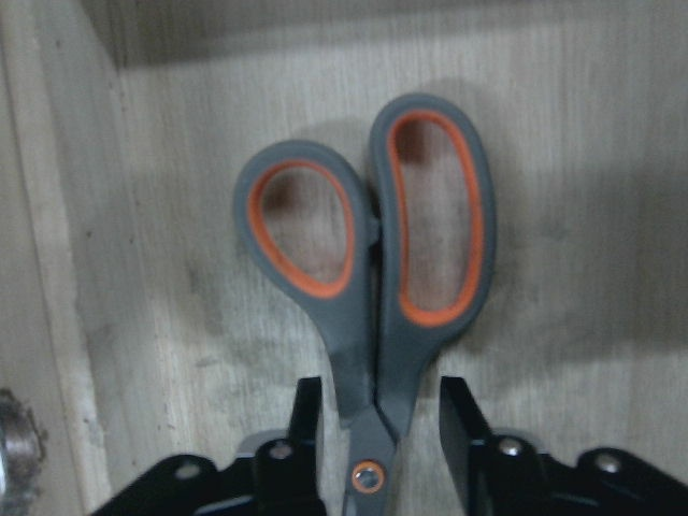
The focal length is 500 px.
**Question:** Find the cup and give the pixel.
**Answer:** I can't tell, because I don't see any cup.

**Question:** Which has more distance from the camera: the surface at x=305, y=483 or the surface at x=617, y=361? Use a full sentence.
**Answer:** Comparing how far the surface at x=617, y=361 and the surface at x=305, y=483 are from the camera, the farther is the surface at x=617, y=361.

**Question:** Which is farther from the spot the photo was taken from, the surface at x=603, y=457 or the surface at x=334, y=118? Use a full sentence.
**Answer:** Between the surface at x=334, y=118 and the surface at x=603, y=457, the one that lies farther from the camera is the surface at x=334, y=118.

